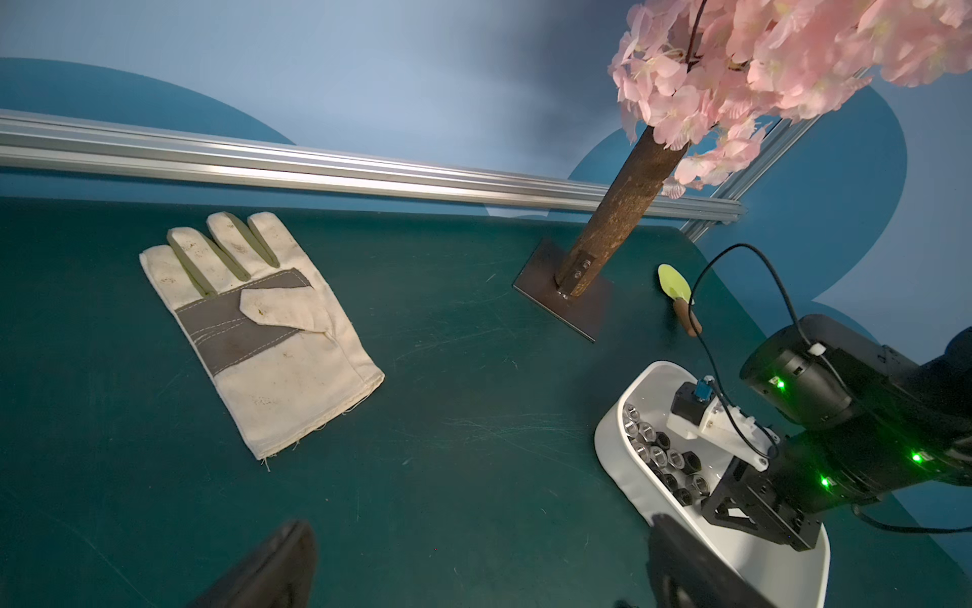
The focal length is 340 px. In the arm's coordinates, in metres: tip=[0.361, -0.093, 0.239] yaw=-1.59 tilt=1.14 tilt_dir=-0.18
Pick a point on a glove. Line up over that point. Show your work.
Glove: pixel (244, 292)
Going straight down, the gripper lands at: (387, 569)
Error right in the image ≈ -0.173 m
Error up in the image ≈ 0.208 m
Image right, in the arm's axes = (cos(yaw), sin(yaw)) = (cos(-1.59), sin(-1.59)) = (-0.019, -1.000)
Image up, in the arm's axes = (-sin(yaw), cos(yaw)) = (1.000, -0.019)
Move = error right × image right + error up × image up = -0.173 × (-0.019, -1.000) + 0.208 × (1.000, -0.019) = (0.211, 0.169) m
Target = tip + move = (0.361, -0.093) + (0.211, 0.169) = (0.572, 0.076) m
Distance to move = √(0.211² + 0.169²) = 0.270 m
Lined up already (within 0.02 m)? 0.270 ≥ 0.02, so no
